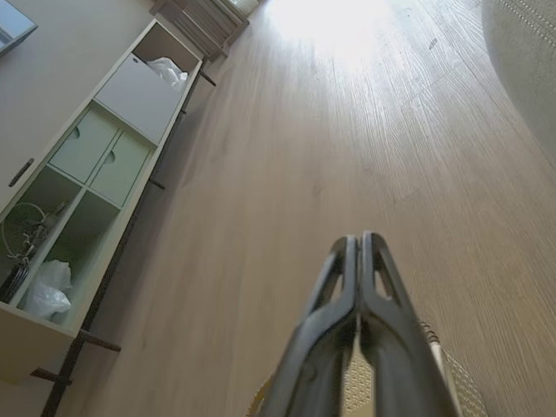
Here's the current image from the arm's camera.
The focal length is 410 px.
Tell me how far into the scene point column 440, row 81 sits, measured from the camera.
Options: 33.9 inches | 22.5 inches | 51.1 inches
33.9 inches
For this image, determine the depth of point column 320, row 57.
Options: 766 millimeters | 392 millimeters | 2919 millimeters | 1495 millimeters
1495 millimeters
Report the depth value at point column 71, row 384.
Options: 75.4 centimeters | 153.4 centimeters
153.4 centimeters
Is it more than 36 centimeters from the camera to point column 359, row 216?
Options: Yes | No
Yes
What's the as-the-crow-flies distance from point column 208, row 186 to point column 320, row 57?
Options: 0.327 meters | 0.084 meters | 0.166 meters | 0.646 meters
0.646 meters
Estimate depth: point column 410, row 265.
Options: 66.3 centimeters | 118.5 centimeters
66.3 centimeters
